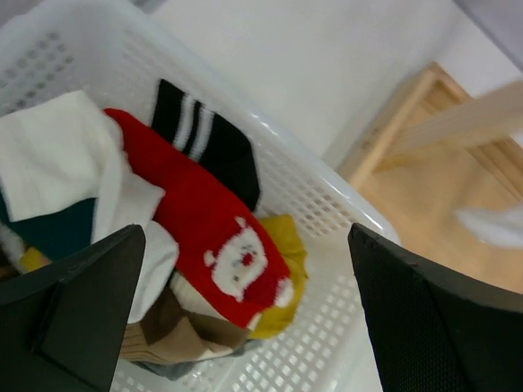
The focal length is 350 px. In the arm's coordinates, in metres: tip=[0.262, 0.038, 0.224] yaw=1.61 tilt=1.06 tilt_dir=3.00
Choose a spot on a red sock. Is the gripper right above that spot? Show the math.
Red sock: at (230, 260)
Going straight down, the gripper lands at: (197, 238)
Error right in the image ~ 0.025 m
Error up in the image ~ -0.017 m
Image right, in the arm's axes = (cos(yaw), sin(yaw)) = (cos(1.61), sin(1.61)) = (-0.039, 0.999)
Image up, in the arm's axes = (-sin(yaw), cos(yaw)) = (-0.999, -0.039)
Move = error right * image right + error up * image up = 0.025 * (-0.039, 0.999) + (-0.017) * (-0.999, -0.039) = (0.016, 0.026) m
Target = tip + move = (0.262, 0.038) + (0.016, 0.026) = (0.278, 0.064) m
Distance to move = sqrt(0.016**2 + 0.026**2) = 0.031 m
Lined up (within 0.02 m)? 0.031 >= 0.02, so no
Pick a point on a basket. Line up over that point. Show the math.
Basket: at (85, 39)
Going straight down, the gripper lands at: (197, 238)
Error right in the image ~ -0.091 m
Error up in the image ~ 0.159 m
Image right, in the arm's axes = (cos(yaw), sin(yaw)) = (cos(1.61), sin(1.61)) = (-0.039, 0.999)
Image up, in the arm's axes = (-sin(yaw), cos(yaw)) = (-0.999, -0.039)
Move = error right * image right + error up * image up = -0.091 * (-0.039, 0.999) + 0.159 * (-0.999, -0.039) = (-0.155, -0.097) m
Target = tip + move = (0.262, 0.038) + (-0.155, -0.097) = (0.107, -0.059) m
Distance to move = sqrt((-0.155)**2 + (-0.097)**2) = 0.183 m
Lined up to begin with (within 0.02 m)? 0.183 >= 0.02, so no
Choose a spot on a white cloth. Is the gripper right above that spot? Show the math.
White cloth: at (55, 155)
Going straight down, the gripper lands at: (197, 238)
Error right in the image ~ -0.106 m
Error up in the image ~ 0.061 m
Image right, in the arm's axes = (cos(yaw), sin(yaw)) = (cos(1.61), sin(1.61)) = (-0.039, 0.999)
Image up, in the arm's axes = (-sin(yaw), cos(yaw)) = (-0.999, -0.039)
Move = error right * image right + error up * image up = -0.106 * (-0.039, 0.999) + 0.061 * (-0.999, -0.039) = (-0.057, -0.108) m
Target = tip + move = (0.262, 0.038) + (-0.057, -0.108) = (0.205, -0.070) m
Distance to move = sqrt((-0.057)**2 + (-0.108)**2) = 0.122 m
Lined up (within 0.02 m)? 0.122 >= 0.02, so no
